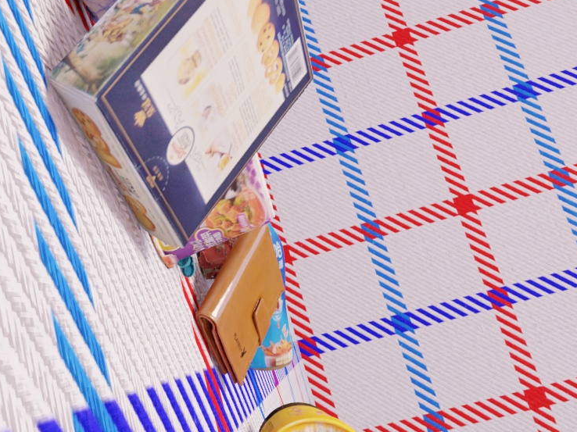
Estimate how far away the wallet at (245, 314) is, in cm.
71.1
